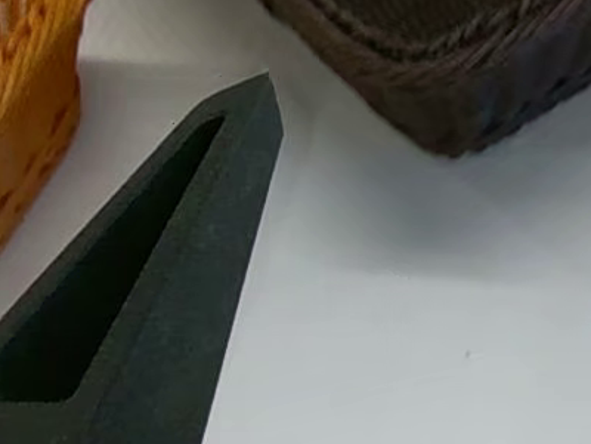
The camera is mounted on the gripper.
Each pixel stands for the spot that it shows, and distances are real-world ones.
How far apart, point to point, are point (513, 222) and point (368, 329)? Approx. 8.4 centimetres
Is it the case that point (368, 329) is closer to the camera than point (14, 437)? Nope
How far are point (396, 68) and point (483, 126) from each other? Approx. 8.2 centimetres
I'd like the distance from the camera to point (446, 46). Approx. 36.3 centimetres
Point (213, 219) and point (513, 222): which one is nearer to the camera? Point (213, 219)
Does point (483, 126) or point (396, 68) sit farther from the camera? Point (483, 126)
